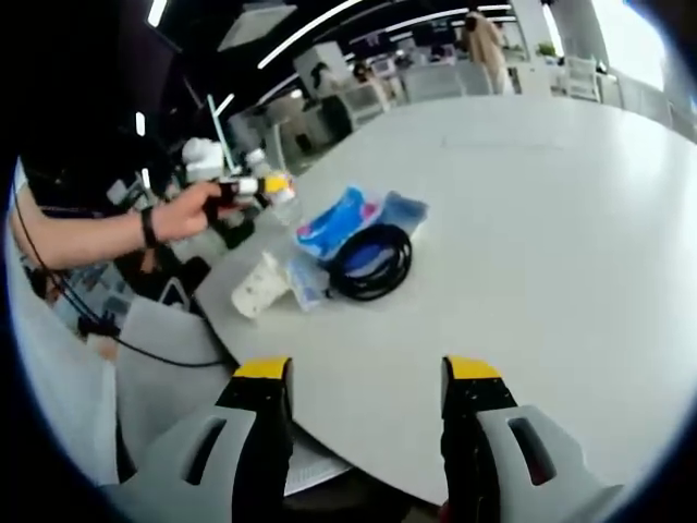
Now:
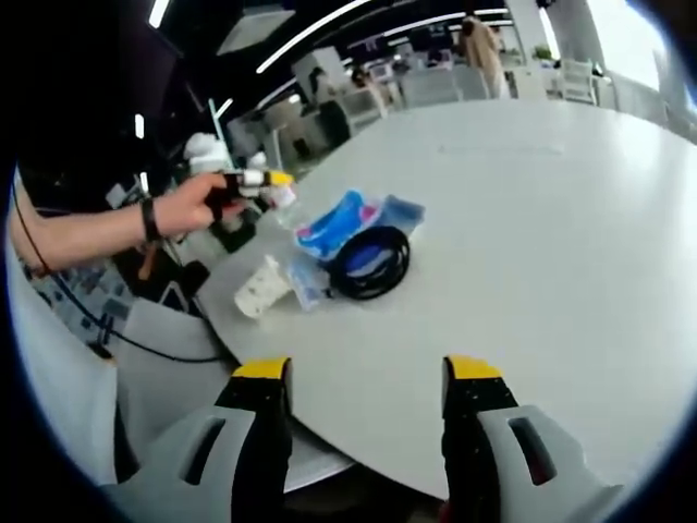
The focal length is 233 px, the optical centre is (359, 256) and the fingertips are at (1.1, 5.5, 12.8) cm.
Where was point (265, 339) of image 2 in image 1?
[263, 339]
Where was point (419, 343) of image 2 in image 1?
[421, 344]
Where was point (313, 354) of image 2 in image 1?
[313, 355]
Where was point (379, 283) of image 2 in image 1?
[380, 284]
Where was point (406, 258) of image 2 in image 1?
[408, 258]
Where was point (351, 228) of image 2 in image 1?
[351, 226]
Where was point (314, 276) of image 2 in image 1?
[313, 275]
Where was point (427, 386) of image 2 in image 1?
[426, 386]
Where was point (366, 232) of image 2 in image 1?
[367, 230]
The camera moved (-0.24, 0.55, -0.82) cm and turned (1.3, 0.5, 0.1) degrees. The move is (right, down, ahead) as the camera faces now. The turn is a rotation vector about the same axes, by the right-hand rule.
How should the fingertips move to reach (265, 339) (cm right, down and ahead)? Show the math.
Same point in image 1: (263, 339)
Lens distortion: too large to triangulate
Depth ≈ 28.8 cm
Right of the camera ≈ -13.1 cm
Down from the camera ≈ 11.5 cm
From the fingertips = (right, down, depth) - fingertips = (-13.1, 11.5, 28.8) - (1.1, 5.5, 12.8) = (-14.2, 6.0, 16.0) cm
Would the fingertips close on that exact spot? no
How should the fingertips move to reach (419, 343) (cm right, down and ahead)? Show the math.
Same point in image 1: (421, 344)
Lens distortion: small
With the camera's turn undone = (421, 344) rotated by (-1.3, -0.5, -0.1) degrees = (420, 350)
Shift in y = 350 - 343 = 7 px, too small to triangulate
Depth ≈ 20.6 cm
Right of the camera ≈ 5.8 cm
Down from the camera ≈ 8.4 cm
From the fingertips = (right, down, depth) - fingertips = (5.8, 8.4, 20.6) - (1.1, 5.5, 12.8) = (4.7, 2.9, 7.8) cm
Would the fingertips close on that exact spot? no
